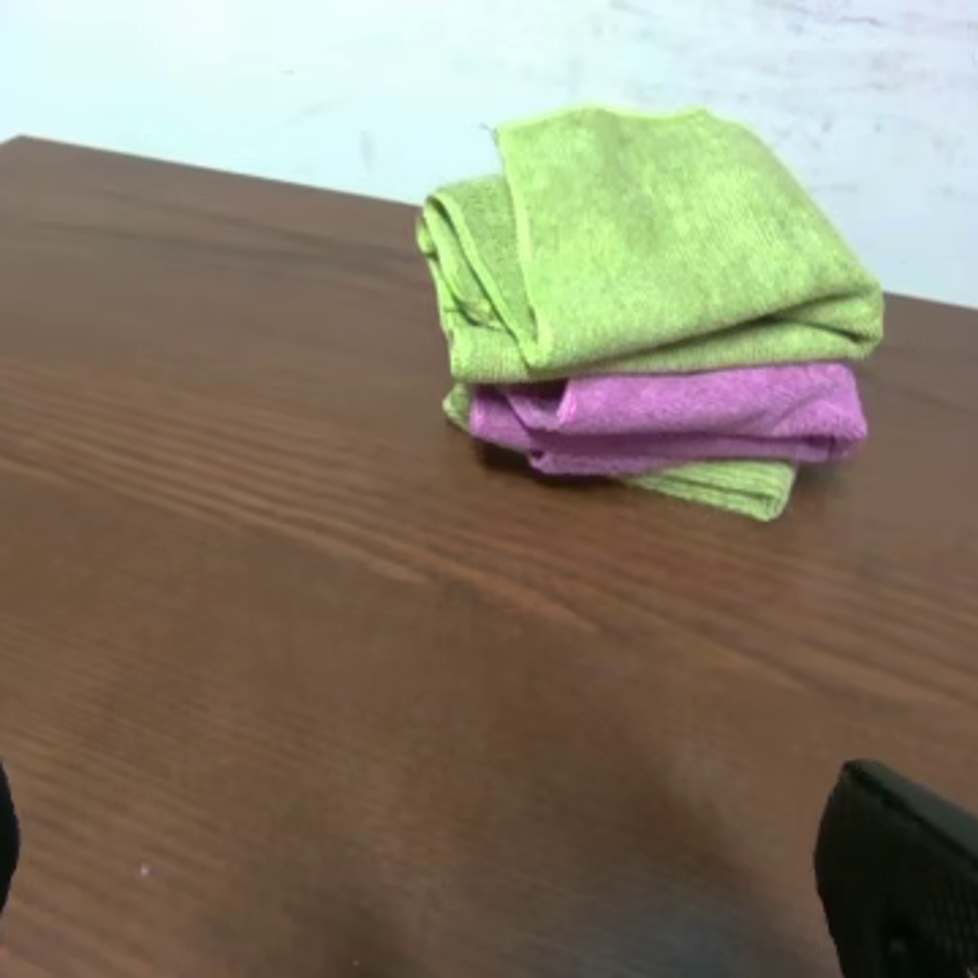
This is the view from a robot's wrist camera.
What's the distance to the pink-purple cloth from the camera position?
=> 32.3 centimetres
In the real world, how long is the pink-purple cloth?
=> 14.6 centimetres
